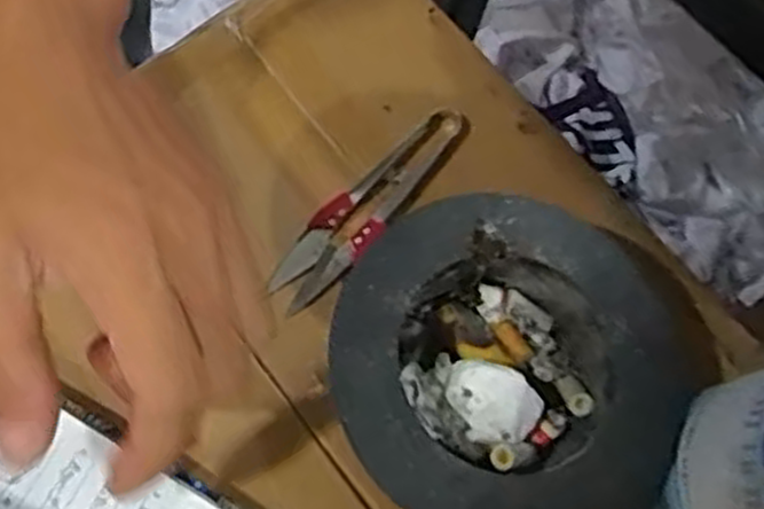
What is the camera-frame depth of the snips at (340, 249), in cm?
34.6
